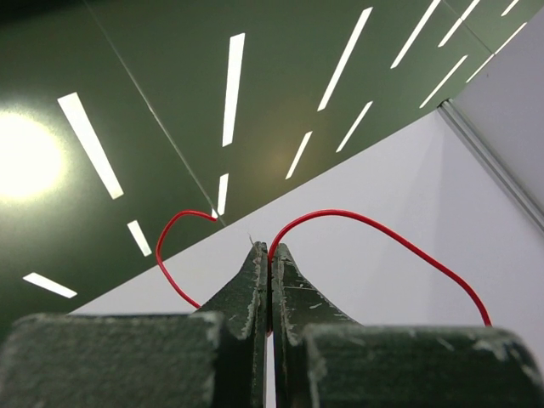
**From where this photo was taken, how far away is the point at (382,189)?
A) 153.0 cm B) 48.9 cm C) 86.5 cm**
C)

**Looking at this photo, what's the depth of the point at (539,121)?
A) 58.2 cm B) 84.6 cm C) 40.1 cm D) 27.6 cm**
B)

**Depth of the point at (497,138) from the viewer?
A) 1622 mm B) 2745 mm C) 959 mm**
C)

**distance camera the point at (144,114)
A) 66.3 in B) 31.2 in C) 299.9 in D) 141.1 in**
B)

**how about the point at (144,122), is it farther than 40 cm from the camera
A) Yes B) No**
A)

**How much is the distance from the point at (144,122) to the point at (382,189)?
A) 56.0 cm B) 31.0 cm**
A)

